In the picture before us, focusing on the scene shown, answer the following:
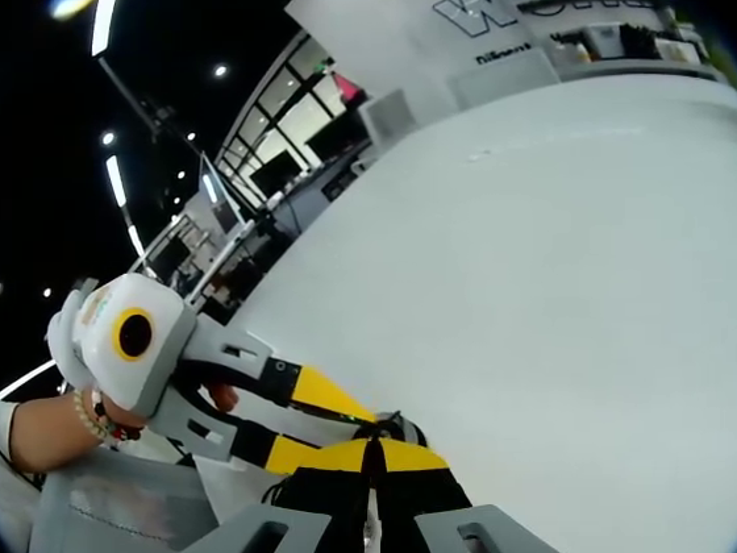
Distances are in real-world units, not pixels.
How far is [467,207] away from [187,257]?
375.9cm

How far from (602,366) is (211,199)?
3.147 ft

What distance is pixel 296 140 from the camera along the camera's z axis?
366.4 cm

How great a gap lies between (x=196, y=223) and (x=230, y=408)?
5.49m

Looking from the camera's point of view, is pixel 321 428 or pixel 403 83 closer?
pixel 321 428

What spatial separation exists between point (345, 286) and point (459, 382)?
8.08 inches

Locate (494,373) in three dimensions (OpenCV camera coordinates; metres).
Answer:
(0.070, 0.053, 0.137)

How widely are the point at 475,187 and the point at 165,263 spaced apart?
381.5 centimetres

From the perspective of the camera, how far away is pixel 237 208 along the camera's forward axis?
635mm

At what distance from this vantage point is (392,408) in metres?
0.16

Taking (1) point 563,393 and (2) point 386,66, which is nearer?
(1) point 563,393

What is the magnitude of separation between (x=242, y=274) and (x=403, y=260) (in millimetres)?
3554

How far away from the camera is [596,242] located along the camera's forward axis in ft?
0.49

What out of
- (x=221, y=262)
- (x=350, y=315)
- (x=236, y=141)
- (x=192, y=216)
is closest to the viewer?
(x=350, y=315)

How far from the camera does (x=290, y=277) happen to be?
49.5cm

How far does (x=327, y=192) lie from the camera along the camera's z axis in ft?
6.98

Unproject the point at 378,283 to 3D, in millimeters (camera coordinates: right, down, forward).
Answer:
(10, 8, 287)

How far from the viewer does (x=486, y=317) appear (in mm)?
170

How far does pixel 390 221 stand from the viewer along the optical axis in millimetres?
399

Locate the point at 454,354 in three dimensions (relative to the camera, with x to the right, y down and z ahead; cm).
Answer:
(5.4, 4.9, 16.4)

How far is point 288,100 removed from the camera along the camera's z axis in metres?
3.23

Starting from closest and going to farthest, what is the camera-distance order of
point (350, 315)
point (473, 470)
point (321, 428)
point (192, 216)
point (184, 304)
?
point (473, 470) → point (184, 304) → point (321, 428) → point (350, 315) → point (192, 216)

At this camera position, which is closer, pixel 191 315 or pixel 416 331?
pixel 191 315
